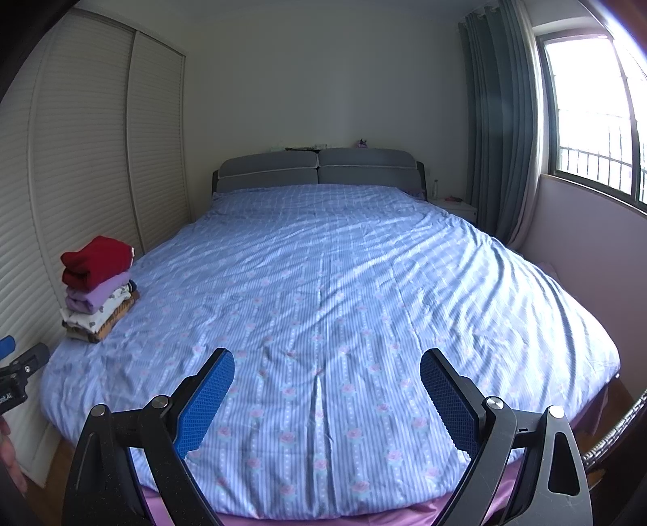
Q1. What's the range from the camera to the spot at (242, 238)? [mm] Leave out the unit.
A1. 1012

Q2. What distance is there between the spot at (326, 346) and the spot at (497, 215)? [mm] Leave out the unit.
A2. 2080

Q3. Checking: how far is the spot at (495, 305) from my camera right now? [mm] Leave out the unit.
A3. 540

